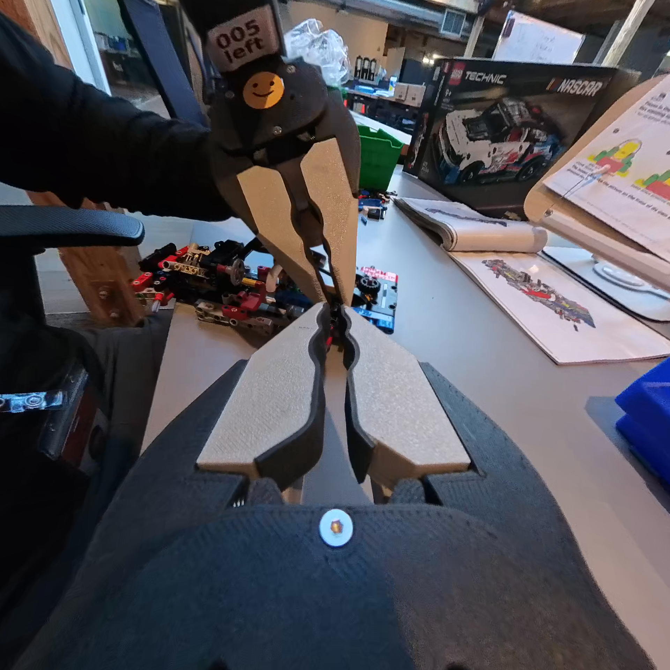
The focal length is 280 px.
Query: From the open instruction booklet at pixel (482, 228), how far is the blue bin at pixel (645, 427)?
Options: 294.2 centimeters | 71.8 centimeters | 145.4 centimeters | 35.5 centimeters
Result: 35.5 centimeters
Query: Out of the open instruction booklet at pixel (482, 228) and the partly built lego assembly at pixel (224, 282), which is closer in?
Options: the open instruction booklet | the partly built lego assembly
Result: the partly built lego assembly
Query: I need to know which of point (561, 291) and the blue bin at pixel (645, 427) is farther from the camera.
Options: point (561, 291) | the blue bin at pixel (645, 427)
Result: point (561, 291)
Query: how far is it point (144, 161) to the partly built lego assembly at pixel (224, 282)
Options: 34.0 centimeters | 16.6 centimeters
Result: 16.6 centimeters
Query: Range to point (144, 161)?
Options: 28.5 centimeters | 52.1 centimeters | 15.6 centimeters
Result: 28.5 centimeters
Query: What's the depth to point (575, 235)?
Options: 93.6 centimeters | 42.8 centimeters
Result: 42.8 centimeters
